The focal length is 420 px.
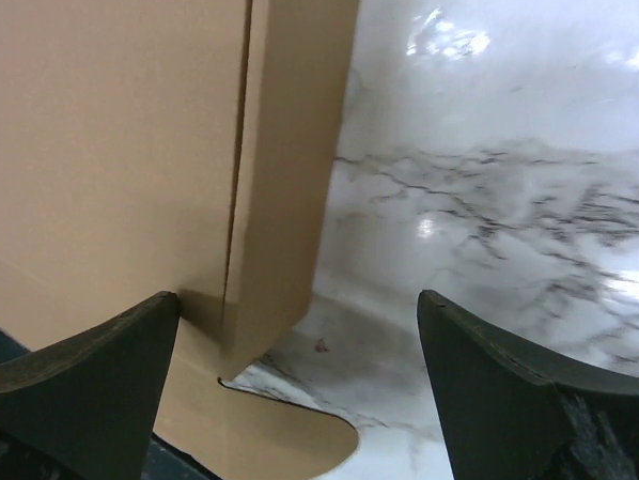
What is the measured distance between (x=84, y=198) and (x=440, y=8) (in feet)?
0.480

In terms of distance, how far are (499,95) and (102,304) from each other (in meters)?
0.173

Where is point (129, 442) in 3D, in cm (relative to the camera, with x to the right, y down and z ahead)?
(-4.9, 5.2, 10.7)

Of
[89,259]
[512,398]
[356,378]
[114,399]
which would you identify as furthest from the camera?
[356,378]

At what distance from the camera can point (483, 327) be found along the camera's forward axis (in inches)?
4.10

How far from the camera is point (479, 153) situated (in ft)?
0.487

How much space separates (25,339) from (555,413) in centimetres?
25.6

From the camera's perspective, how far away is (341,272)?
0.616ft

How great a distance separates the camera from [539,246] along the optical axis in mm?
147

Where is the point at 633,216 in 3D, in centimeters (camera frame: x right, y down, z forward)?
(9.9, -0.7, 13.2)

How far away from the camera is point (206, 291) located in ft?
0.467

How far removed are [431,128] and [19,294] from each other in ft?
0.703

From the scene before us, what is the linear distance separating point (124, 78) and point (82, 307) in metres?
0.105

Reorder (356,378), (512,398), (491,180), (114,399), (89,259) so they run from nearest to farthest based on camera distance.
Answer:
(512,398) < (114,399) < (491,180) < (89,259) < (356,378)

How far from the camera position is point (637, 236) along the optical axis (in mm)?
133

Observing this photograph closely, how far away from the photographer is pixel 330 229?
185 mm

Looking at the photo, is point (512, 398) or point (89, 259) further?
point (89, 259)

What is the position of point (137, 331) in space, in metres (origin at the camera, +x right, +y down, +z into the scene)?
(-0.049, 0.025, 0.112)

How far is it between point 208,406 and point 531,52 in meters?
0.170

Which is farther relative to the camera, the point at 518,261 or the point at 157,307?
the point at 518,261

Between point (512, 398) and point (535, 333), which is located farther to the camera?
point (535, 333)

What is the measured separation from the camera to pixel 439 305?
0.409 ft

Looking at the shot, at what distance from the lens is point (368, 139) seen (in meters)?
0.166
